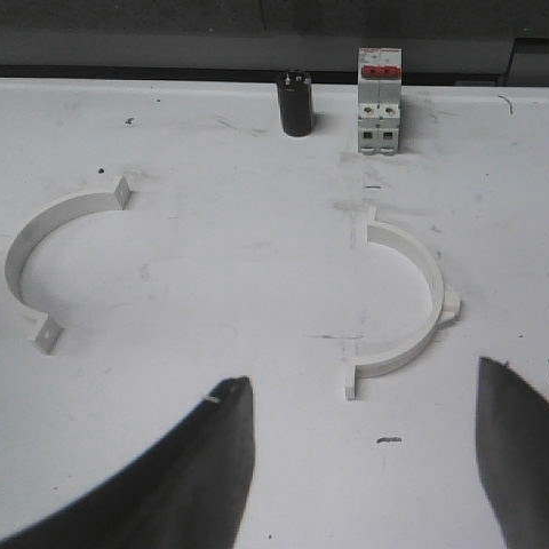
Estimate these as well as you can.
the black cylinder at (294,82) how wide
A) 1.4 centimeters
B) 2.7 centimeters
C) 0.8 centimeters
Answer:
B)
